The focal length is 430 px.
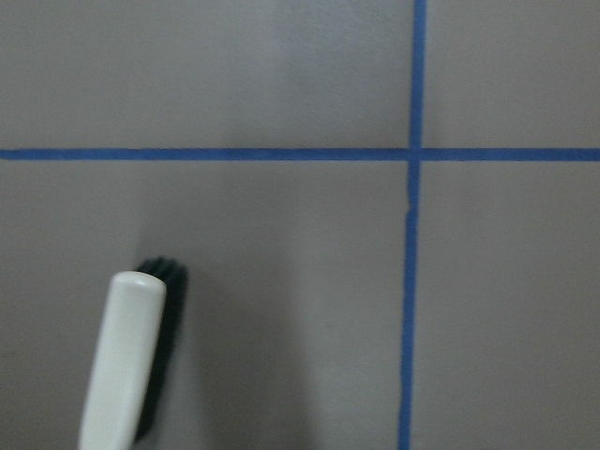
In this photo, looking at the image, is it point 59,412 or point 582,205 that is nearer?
point 582,205

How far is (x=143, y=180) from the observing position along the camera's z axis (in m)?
0.358

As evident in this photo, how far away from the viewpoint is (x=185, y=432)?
360mm

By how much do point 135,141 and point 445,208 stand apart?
257 mm

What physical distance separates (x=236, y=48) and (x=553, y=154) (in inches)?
10.35

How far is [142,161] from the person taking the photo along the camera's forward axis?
35.8 cm

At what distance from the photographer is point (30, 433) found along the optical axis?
1.215 ft

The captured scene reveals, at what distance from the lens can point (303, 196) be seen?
35.0 centimetres

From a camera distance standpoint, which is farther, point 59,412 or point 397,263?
point 59,412

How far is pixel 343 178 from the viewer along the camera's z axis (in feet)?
1.138

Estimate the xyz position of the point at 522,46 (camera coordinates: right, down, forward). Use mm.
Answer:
(171, -137, 335)

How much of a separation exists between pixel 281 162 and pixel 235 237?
72 mm

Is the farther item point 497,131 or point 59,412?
point 59,412

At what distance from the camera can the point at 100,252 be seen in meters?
0.362

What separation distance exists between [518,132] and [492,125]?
21mm

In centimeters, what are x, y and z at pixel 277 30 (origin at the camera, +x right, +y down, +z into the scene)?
(-1.9, -15.5, 34.7)

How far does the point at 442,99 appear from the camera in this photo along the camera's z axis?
340 mm

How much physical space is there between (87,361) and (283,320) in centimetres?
17.1

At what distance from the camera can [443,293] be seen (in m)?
0.344

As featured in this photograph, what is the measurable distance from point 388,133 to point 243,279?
0.544 ft

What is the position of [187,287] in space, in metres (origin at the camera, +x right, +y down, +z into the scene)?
(-0.093, 0.053, 0.358)
